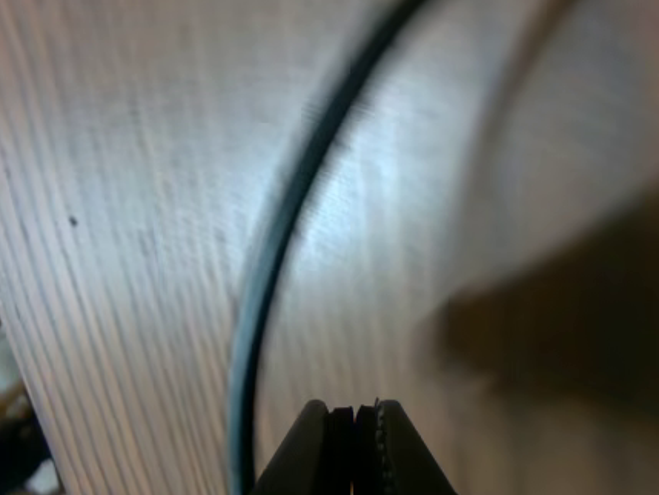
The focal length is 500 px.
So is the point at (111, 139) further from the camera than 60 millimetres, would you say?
yes
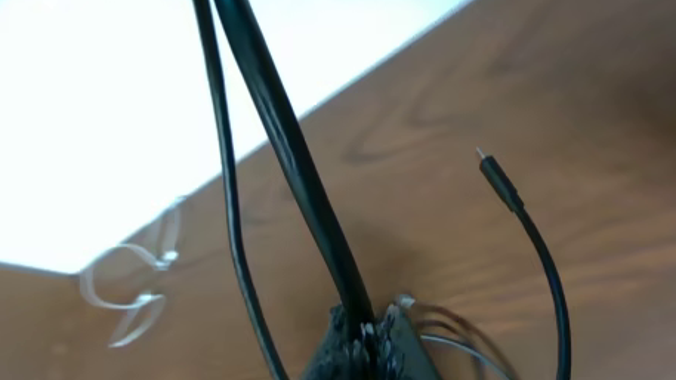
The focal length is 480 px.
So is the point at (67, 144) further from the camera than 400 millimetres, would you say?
yes
